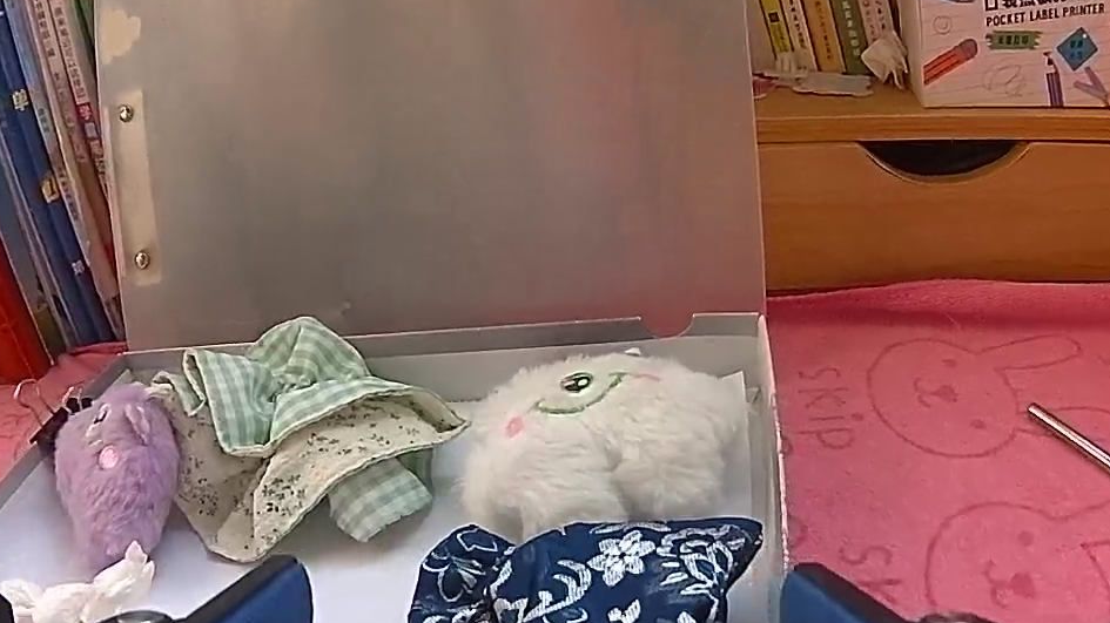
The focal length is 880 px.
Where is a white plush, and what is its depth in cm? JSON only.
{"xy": [606, 437], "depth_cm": 27.8}
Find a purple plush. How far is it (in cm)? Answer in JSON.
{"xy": [114, 464], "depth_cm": 28.8}
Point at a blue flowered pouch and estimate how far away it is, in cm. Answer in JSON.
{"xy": [589, 613], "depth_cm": 21.3}
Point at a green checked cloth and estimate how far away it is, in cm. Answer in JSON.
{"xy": [300, 437], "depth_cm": 29.6}
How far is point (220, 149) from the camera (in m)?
0.386
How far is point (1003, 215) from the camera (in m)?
0.350
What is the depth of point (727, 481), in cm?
28.3
